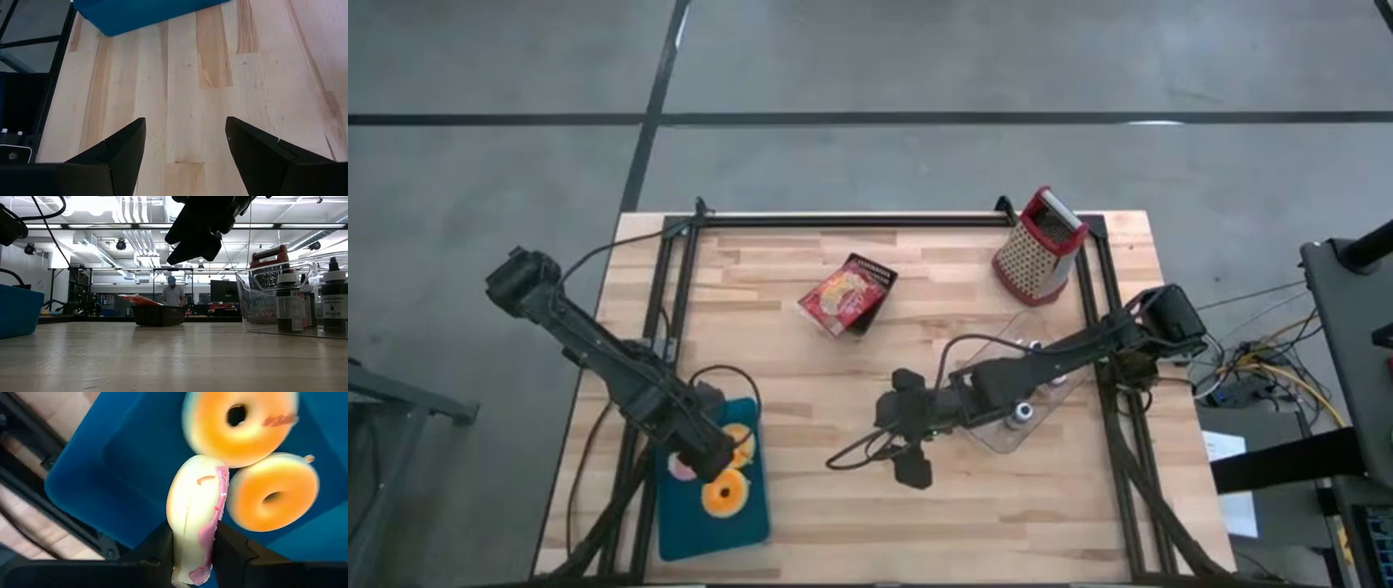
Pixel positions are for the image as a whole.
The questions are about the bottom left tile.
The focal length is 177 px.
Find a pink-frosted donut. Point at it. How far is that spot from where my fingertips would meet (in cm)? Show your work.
Where the fingertips would meet: pixel (191, 522), depth ≈ 11.0 cm
Pink-frosted donut: pixel (196, 512), depth ≈ 8.1 cm
Forward = object depth − fingertip depth = 8.1 − 11.0 = -2.9 cm
Right of the fingertips ≈ 0.0 cm
Down from the fingertips ≈ -1.0 cm
Distance = √(forward² + right² + down²) = √((-2.9)² + 0.0² + (-1.0)²) = 3.1 cm
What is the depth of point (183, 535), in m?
0.082
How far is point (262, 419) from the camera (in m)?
0.127
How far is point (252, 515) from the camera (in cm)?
17.4
